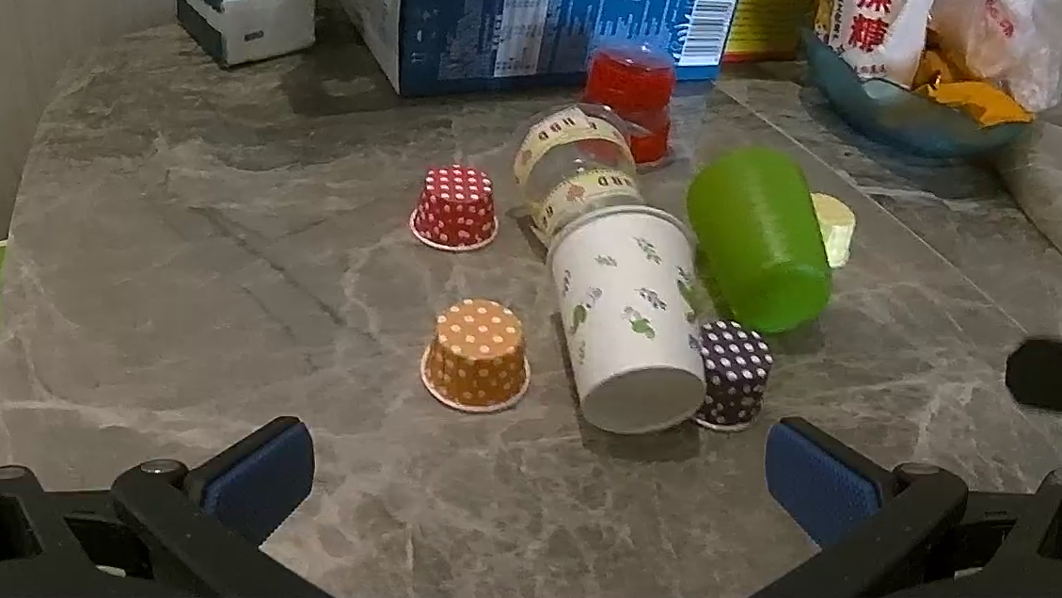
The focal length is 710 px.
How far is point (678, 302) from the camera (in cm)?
28.9
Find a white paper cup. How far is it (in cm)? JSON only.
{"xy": [628, 321], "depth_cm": 27.8}
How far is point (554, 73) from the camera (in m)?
0.56
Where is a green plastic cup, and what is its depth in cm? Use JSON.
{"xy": [760, 236], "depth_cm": 34.4}
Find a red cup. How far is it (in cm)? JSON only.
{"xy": [633, 100], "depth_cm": 45.5}
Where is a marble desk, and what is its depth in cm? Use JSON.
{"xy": [182, 199], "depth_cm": 38.6}
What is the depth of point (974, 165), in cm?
60.7
